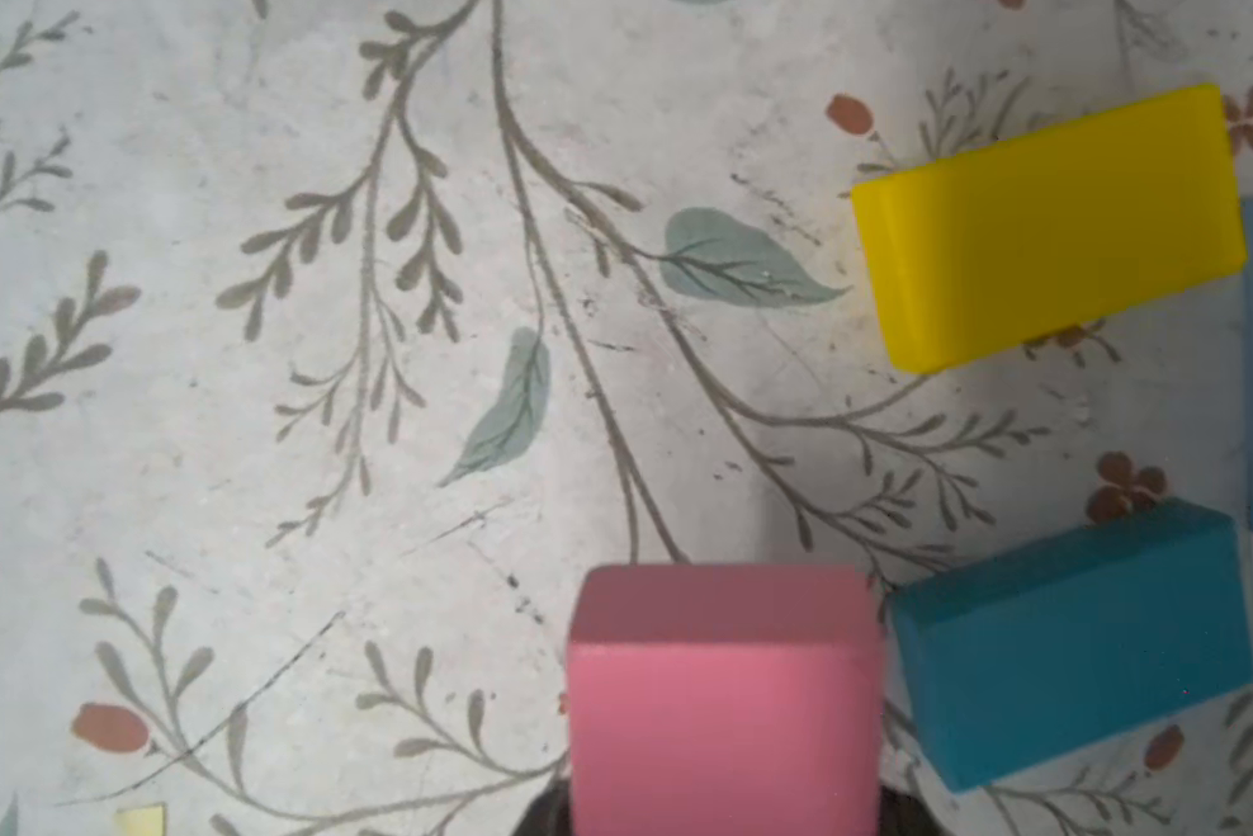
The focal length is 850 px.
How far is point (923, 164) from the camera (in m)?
0.146
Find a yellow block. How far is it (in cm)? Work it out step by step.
Location: (1065, 223)
Edges: (1027, 135), (1082, 321)
Size in the image = √((1082 - 1027)² + (321 - 135)²) = 194 px
Actual size ≈ 2.9 cm
Depth = focal length · actual size / size in the image = 850 · 2.9 / 194 = 12.7 cm
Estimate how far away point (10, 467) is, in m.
0.126
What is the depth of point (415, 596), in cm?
13.8
